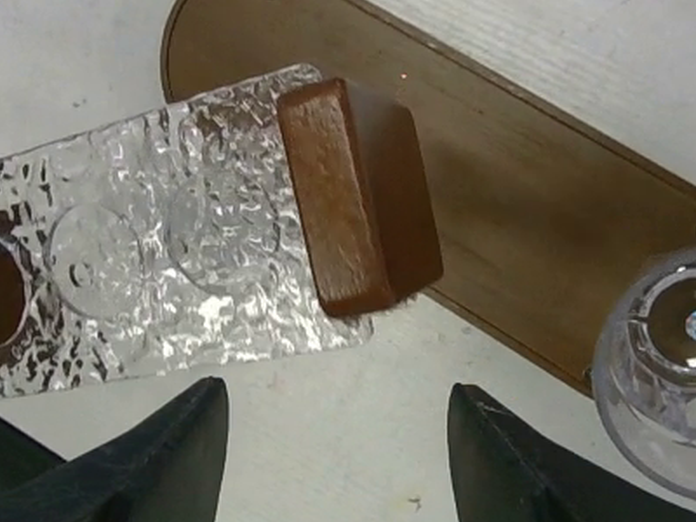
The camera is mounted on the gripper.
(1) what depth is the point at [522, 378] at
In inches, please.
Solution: approx. 13.4 in
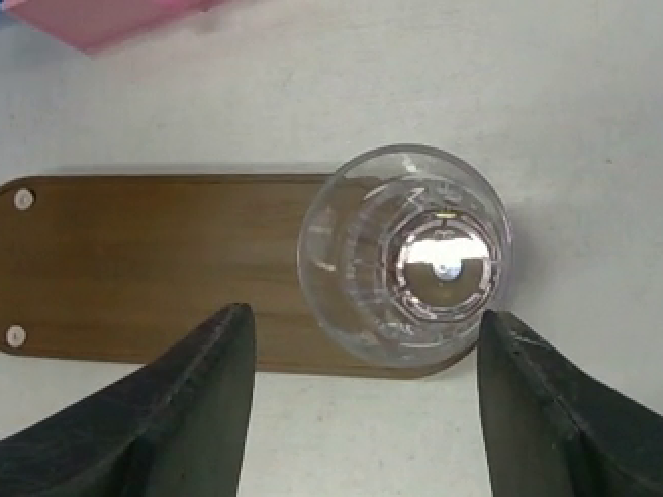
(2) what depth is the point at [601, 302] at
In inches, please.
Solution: approx. 15.1 in
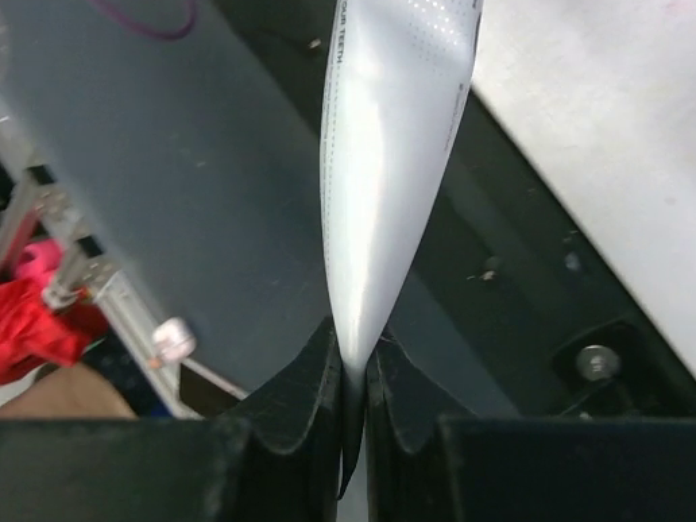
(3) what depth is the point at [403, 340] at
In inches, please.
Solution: approx. 19.5 in
